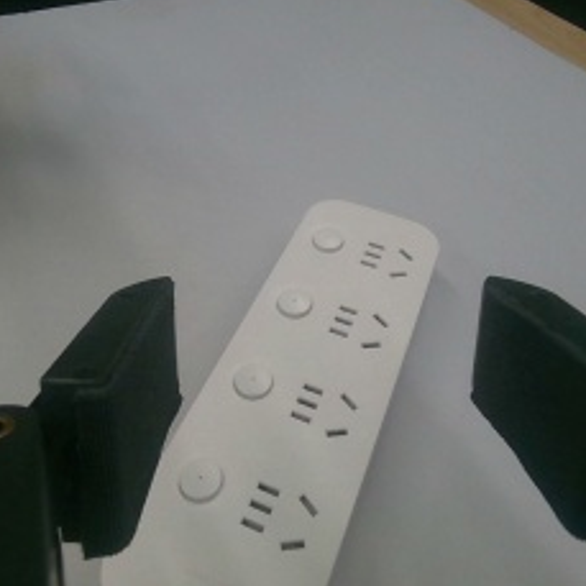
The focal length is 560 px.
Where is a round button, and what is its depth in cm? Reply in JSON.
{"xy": [203, 474], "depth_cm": 19.1}
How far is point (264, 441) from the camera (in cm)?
20.2
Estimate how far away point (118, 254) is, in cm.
30.3
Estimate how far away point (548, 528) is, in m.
0.21
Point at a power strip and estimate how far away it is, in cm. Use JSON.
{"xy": [267, 454], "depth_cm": 19.8}
